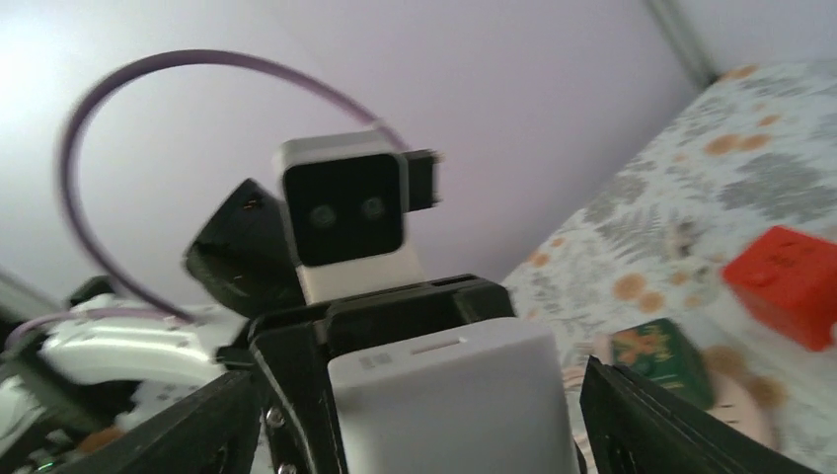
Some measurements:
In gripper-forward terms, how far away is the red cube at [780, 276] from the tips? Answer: 19.7 centimetres or so.
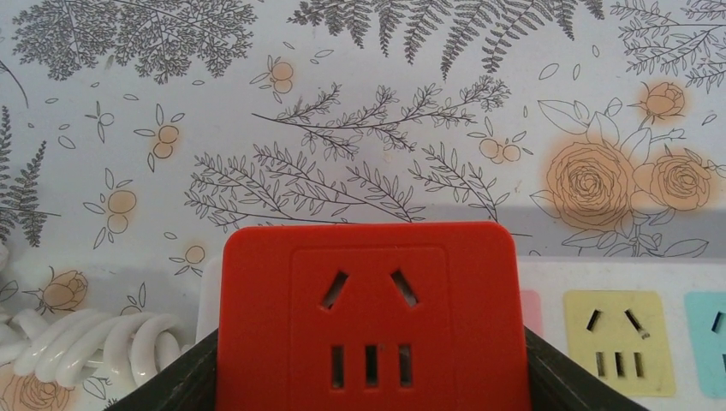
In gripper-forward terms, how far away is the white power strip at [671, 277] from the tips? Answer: 3.7 centimetres or so.
